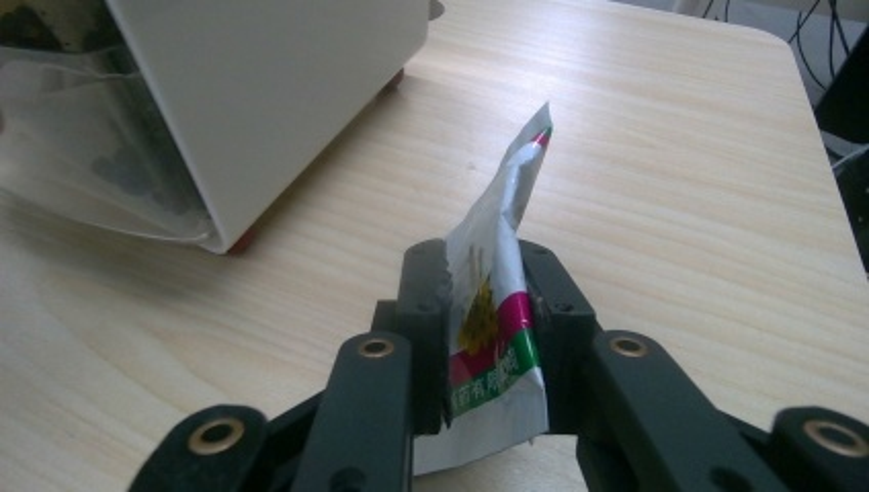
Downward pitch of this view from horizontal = 50°
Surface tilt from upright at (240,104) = 0°
